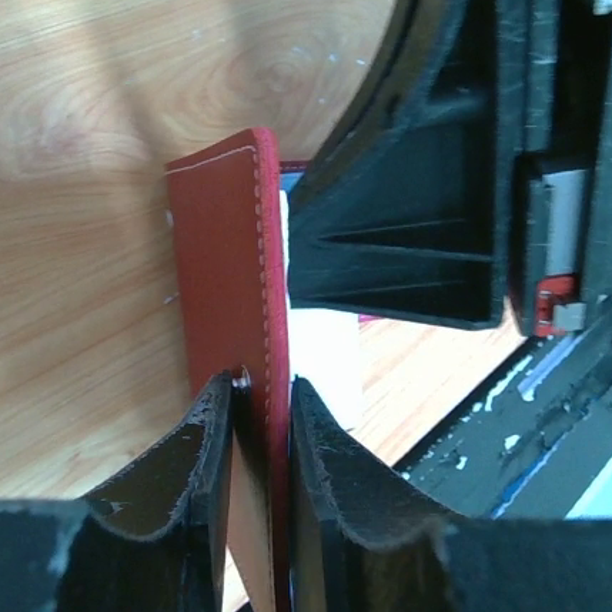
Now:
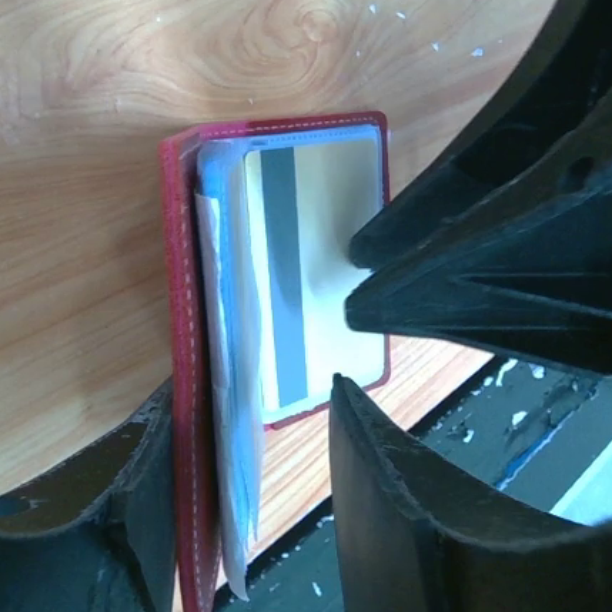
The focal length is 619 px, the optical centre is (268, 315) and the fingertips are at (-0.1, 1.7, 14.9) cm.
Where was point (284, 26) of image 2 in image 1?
[247, 80]
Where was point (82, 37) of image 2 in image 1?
[53, 104]
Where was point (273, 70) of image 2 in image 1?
[239, 122]
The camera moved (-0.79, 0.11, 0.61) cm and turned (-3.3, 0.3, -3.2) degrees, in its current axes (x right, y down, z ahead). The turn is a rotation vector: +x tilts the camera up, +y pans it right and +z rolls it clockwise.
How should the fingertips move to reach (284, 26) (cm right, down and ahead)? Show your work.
Match in image 1: (247, 80)
Lens distortion: small
With the camera's turn undone = (247, 80) rotated by (3.3, -0.3, 3.2) degrees = (258, 37)
Disparity in x = 258 - 284 = -26 px
Pixels from centre = 258 - 268 = -10 px
Depth = (focal length * move right - pixels from centre * move ahead) / disparity = (619 * (-0.79) - (-10) * 0.61) / (-26) = (-489.01 - (-6.1)) / (-26) = -482.91 / (-26) = 18.6 cm
Right of the camera = (x - centre x) * depth / focal length = (284 - 268) * 18.6 / 619 = 0.5 cm
Down from the camera = (y - centre y) * depth / focal length = (26 - 315) * 18.6 / 619 = -8.7 cm
Offset = (right, down, depth) - fingertips = (0.5, -8.7, 18.6) - (-0.1, 1.7, 14.9) = (0.6, -10.4, 3.7) cm
Would the fingertips close on that exact spot? no
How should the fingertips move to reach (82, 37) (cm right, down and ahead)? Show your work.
Match in image 1: (53, 104)
Lens distortion: small
With the camera's turn undone = (53, 104) rotated by (3.3, -0.3, 3.2) degrees = (58, 51)
Disparity in x = 58 - 82 = -24 px
Pixels from centre = 58 - 268 = -210 px
Depth = (focal length * move right - pixels from centre * move ahead) / disparity = (619 * (-0.79) - (-210) * 0.61) / (-24) = (-489.01 - (-128.1)) / (-24) = -360.91 / (-24) = 15.0 cm
Right of the camera = (x - centre x) * depth / focal length = (82 - 268) * 15.0 / 619 = -4.5 cm
Down from the camera = (y - centre y) * depth / focal length = (37 - 315) * 15.0 / 619 = -6.7 cm
Offset = (right, down, depth) - fingertips = (-4.5, -6.7, 15.0) - (-0.1, 1.7, 14.9) = (-4.4, -8.4, 0.1) cm
Would the fingertips close on that exact spot? no
